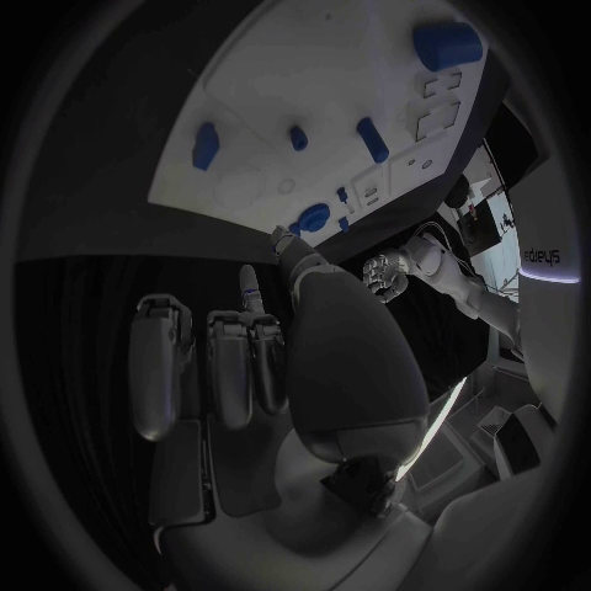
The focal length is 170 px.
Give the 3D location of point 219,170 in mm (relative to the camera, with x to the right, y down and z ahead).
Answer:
(-74, -101, 141)

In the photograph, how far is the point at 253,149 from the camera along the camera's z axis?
0.448ft

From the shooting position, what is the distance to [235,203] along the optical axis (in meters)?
0.196

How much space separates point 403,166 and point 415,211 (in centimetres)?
34.5

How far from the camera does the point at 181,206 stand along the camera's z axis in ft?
0.508

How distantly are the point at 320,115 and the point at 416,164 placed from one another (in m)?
0.226

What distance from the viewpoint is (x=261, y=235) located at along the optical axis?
0.295 m

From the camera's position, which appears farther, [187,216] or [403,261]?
[403,261]

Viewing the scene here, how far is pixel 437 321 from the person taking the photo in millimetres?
993

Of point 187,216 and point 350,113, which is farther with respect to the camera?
point 187,216

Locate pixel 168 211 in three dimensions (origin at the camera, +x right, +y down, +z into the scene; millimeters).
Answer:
(-147, -79, 153)

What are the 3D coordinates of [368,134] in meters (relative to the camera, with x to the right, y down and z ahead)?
(0.072, -0.121, 0.119)

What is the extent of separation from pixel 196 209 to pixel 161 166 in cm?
6.9

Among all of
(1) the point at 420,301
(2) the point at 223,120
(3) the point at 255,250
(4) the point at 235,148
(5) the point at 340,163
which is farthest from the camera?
(1) the point at 420,301

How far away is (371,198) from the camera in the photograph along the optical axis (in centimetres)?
28.8

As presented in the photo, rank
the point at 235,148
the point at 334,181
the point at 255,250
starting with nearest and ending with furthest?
the point at 235,148
the point at 334,181
the point at 255,250

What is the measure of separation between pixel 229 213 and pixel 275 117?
0.131m

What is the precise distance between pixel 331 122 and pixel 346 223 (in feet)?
0.791

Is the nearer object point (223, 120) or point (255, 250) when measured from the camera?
point (223, 120)

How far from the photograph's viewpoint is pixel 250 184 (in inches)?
6.93

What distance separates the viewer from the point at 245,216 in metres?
0.226

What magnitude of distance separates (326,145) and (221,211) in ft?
0.473

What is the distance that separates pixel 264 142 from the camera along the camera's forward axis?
0.134 meters
